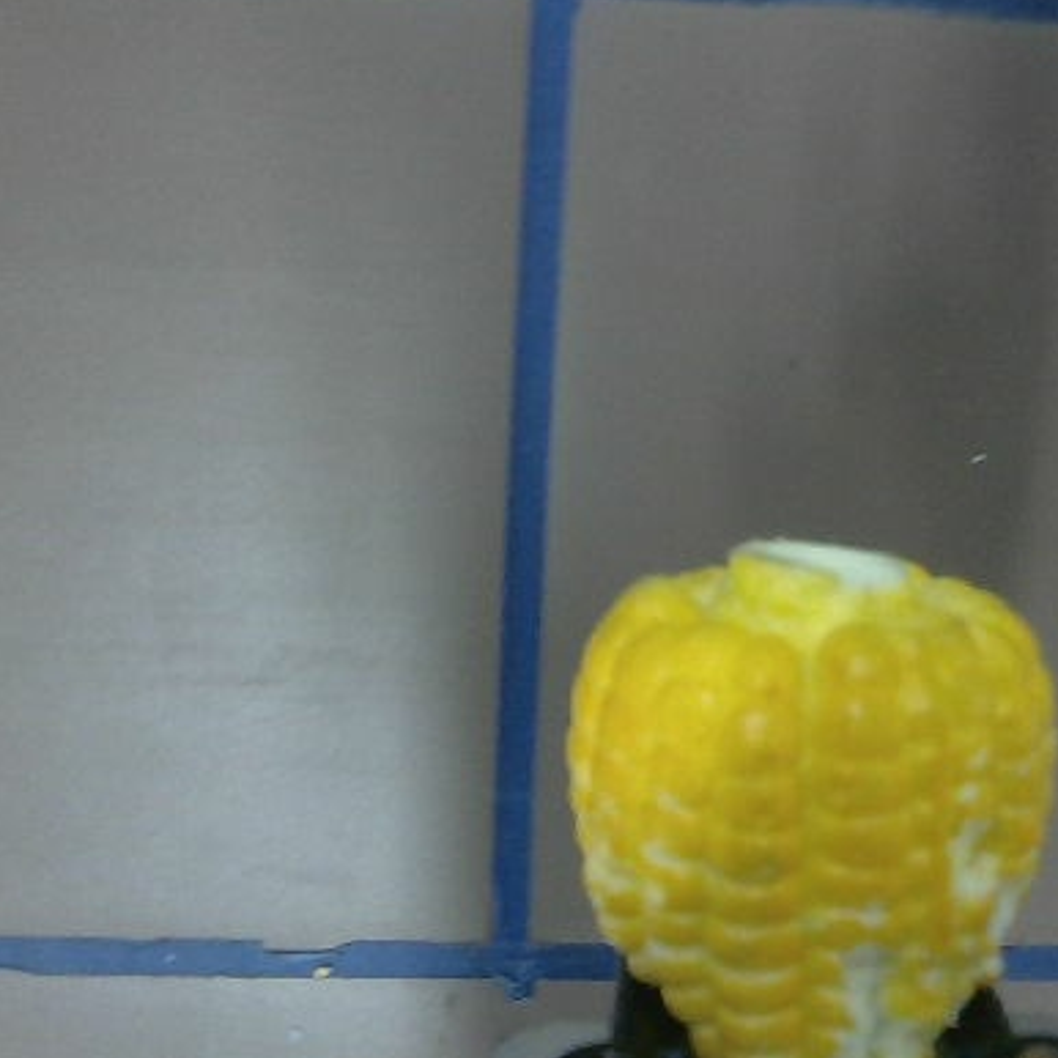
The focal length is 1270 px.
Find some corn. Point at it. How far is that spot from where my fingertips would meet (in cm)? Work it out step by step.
Where the fingertips would meet: pixel (785, 968), depth ≈ 16.0 cm
Corn: pixel (818, 738), depth ≈ 11.5 cm
Ahead = object depth − fingertip depth = 11.5 − 16.0 = -4.5 cm
Right of the fingertips ≈ -0.1 cm
Down from the fingertips ≈ -3.7 cm
Total distance = √(ahead² + right² + down²) = √((-4.5)² + (-0.1)² + (-3.7)²) = 5.8 cm
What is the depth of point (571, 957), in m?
0.327
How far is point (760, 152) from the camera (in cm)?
29.8
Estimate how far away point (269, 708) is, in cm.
31.2
